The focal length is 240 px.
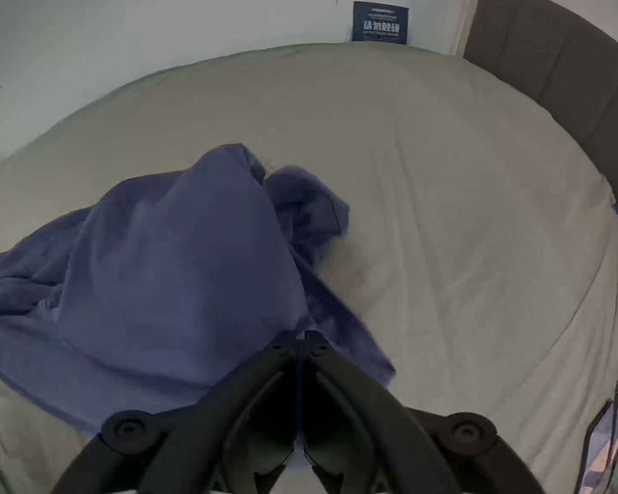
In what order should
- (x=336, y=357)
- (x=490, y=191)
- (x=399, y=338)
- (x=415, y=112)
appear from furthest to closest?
(x=415, y=112), (x=490, y=191), (x=399, y=338), (x=336, y=357)

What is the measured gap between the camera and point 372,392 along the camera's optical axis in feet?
0.211

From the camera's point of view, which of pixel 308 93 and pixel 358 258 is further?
pixel 308 93

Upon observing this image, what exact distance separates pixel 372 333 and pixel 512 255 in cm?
15.5

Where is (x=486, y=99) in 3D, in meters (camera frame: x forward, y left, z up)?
(0.309, -0.333, 0.265)

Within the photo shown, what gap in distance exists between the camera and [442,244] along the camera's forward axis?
18.2 centimetres

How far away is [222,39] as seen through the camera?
43.5 cm

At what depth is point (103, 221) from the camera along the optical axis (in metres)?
0.149

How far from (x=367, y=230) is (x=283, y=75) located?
1.078ft

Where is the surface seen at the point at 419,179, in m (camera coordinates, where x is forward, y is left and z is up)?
(0.215, -0.109, 0.065)

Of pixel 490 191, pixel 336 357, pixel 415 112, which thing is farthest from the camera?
pixel 415 112

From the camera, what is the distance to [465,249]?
0.584ft

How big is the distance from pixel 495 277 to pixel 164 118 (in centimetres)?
45.9

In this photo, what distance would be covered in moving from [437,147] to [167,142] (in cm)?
33.6

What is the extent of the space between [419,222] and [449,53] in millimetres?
806

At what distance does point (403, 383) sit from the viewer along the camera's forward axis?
5.37 inches

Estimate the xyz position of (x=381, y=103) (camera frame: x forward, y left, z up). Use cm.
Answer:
(28.6, -10.2, 19.7)

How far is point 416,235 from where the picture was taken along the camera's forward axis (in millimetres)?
186

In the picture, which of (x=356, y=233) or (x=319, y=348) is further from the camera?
(x=356, y=233)

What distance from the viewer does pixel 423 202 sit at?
0.661 ft

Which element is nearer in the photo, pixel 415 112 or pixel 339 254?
pixel 339 254

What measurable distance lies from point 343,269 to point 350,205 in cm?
6.0

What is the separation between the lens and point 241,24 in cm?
41.5
